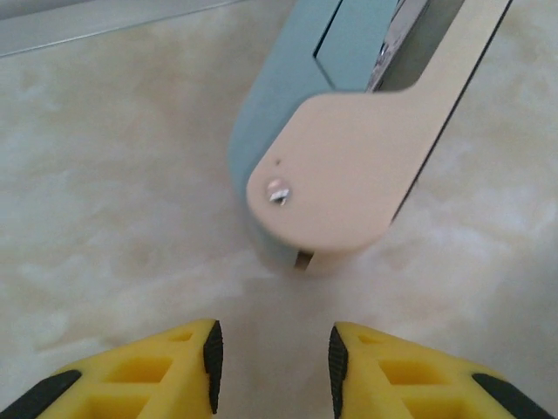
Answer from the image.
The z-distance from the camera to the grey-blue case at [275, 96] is 9.4cm.
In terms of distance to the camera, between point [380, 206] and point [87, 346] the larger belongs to point [87, 346].
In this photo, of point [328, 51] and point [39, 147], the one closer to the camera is point [328, 51].
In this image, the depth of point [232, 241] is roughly 11.8cm.
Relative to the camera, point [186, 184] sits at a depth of 12.3cm.
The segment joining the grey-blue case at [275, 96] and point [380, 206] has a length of 4.1cm.
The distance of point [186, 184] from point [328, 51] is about 6.4cm.
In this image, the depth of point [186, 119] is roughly 13.0cm.
